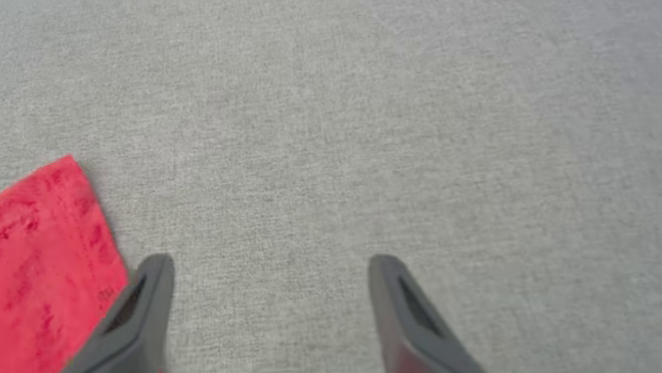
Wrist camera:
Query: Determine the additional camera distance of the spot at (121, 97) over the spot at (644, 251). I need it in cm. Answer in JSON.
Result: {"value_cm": 6.7}
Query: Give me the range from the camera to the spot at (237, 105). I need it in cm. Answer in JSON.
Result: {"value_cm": 26.3}
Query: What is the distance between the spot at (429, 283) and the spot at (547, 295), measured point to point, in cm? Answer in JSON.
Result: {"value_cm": 4.4}
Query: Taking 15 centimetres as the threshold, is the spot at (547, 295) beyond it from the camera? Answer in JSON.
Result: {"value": true}
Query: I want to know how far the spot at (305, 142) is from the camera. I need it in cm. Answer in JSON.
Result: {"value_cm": 24.5}
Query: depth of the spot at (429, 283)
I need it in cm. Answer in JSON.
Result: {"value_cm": 20.2}
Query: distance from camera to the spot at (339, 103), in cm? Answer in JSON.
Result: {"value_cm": 26.0}
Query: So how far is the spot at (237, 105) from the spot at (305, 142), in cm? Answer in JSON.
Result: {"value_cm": 4.6}
